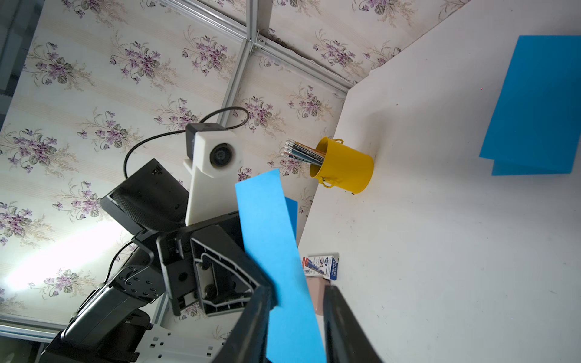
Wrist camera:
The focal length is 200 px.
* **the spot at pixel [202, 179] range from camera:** 174 millimetres.
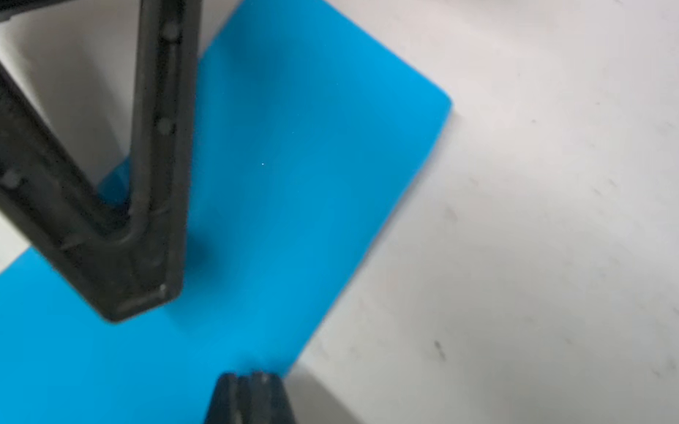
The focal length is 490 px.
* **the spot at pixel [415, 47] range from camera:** 149 millimetres.
